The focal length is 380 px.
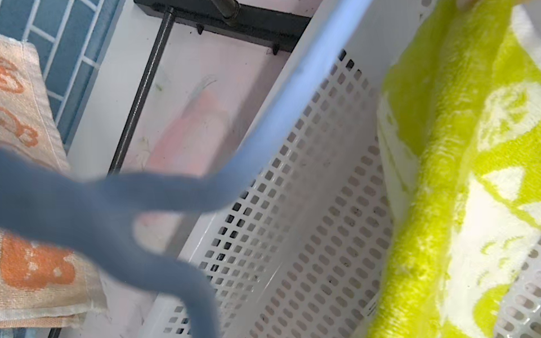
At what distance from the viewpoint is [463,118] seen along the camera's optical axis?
0.173m

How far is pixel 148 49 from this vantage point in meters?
0.477

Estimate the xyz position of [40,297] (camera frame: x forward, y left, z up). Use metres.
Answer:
(0.204, 0.141, -0.073)

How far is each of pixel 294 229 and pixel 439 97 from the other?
0.582ft

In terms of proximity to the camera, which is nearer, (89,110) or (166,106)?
(166,106)

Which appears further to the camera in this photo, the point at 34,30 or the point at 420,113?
the point at 34,30

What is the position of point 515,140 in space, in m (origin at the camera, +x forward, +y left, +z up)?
(0.190, -0.104, 0.009)

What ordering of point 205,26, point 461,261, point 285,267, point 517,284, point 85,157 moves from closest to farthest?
point 461,261 < point 517,284 < point 285,267 < point 205,26 < point 85,157

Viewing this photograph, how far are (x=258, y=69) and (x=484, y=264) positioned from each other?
27.4 cm

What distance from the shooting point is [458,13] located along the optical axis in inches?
7.16

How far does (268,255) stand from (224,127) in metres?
0.145

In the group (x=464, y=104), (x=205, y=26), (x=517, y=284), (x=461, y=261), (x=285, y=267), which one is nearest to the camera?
(x=464, y=104)

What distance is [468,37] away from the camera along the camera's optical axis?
175 millimetres

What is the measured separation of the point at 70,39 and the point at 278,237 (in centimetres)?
38.1

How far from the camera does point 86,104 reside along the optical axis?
52.7 cm

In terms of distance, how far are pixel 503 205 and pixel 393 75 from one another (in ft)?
0.250

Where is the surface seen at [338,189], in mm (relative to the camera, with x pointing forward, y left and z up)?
(329, -53, -19)

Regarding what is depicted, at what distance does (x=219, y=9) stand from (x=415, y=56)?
23.4cm

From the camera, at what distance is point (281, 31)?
1.238 ft

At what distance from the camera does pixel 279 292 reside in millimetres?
339

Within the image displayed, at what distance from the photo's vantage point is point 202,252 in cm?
27.7

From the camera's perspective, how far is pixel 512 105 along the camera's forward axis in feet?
0.606

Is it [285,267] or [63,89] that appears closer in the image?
[285,267]
